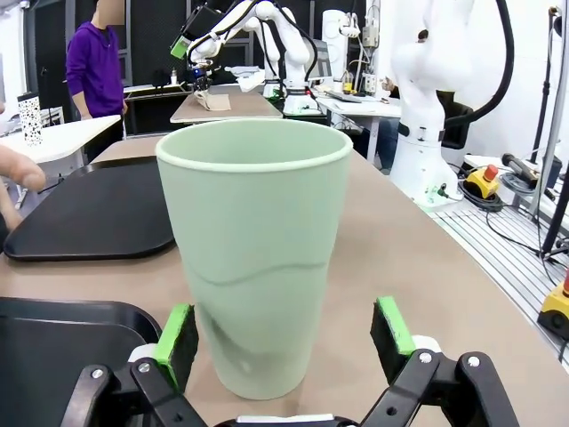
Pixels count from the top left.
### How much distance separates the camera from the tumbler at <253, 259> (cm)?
11.9

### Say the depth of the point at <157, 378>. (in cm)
8.5

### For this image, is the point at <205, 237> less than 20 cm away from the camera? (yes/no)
Yes.

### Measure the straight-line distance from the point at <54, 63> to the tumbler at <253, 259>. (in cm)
522.7

